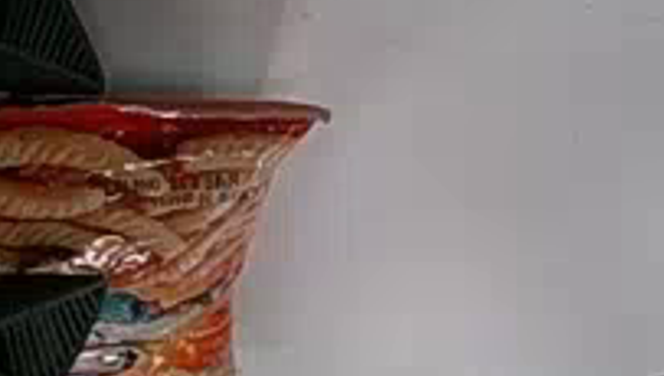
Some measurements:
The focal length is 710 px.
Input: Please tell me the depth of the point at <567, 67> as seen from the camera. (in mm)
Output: 230 millimeters
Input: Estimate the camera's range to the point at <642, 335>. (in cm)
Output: 40.0 centimeters
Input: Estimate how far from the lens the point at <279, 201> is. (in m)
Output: 0.278 meters
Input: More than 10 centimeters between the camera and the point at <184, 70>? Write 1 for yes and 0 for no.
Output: 1
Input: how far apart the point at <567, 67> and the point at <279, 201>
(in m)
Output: 0.117 meters
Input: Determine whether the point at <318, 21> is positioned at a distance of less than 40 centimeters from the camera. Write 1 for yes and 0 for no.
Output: 1
